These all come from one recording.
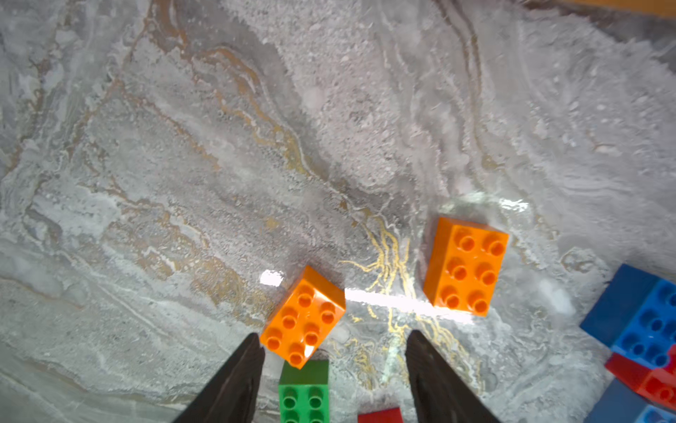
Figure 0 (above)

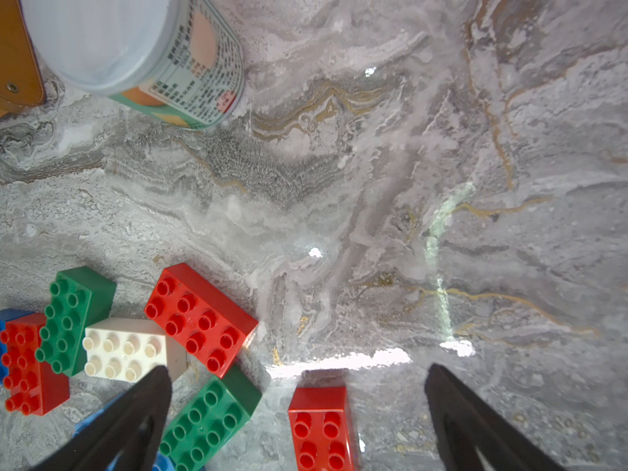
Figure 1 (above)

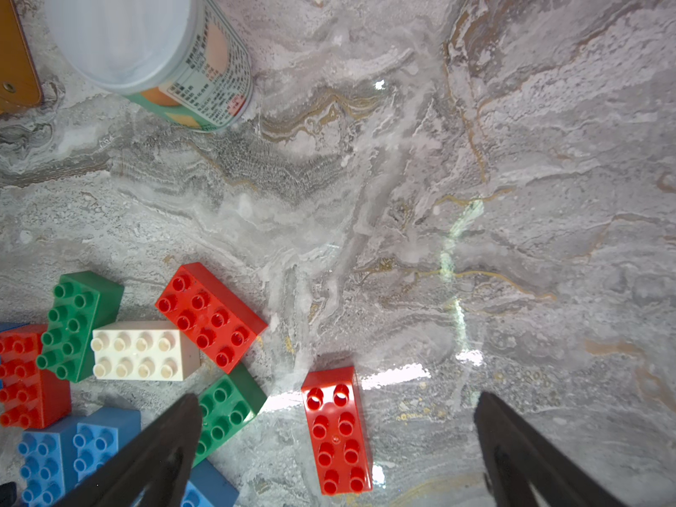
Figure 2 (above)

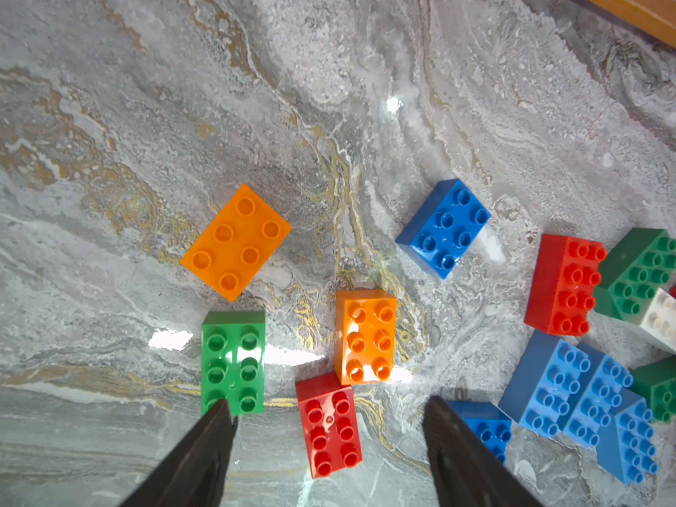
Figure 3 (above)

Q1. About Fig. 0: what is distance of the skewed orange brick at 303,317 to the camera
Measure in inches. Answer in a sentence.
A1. I'd say 5.5 in.

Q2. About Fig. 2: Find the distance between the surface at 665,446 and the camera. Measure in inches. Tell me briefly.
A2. 6.5 in from the camera.

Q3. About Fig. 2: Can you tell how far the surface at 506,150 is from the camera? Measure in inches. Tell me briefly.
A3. Approximately 6.6 in.

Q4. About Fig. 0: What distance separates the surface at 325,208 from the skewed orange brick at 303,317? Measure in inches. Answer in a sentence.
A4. That's roughly 2.4 in.

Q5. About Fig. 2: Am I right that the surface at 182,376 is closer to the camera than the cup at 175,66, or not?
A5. No.

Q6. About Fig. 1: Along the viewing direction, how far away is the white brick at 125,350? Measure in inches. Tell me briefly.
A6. Roughly 6.3 in from the viewpoint.

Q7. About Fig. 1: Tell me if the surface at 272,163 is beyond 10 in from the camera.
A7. No.

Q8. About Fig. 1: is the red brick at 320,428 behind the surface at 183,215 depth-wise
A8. No.

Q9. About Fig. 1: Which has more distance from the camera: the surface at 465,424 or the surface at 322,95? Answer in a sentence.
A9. The surface at 322,95 is the farther one.

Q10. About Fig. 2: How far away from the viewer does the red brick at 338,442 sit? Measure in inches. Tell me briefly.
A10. 6.7 in from the camera.

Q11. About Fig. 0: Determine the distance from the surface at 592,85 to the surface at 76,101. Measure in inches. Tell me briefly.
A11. Close to 11.7 in.

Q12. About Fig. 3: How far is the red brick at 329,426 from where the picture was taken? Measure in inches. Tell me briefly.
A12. About 6.6 in.

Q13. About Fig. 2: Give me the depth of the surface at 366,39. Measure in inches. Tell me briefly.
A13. Roughly 6.8 in.

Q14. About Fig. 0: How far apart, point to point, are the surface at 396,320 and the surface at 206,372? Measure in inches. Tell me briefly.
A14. Around 5.5 in, point to point.

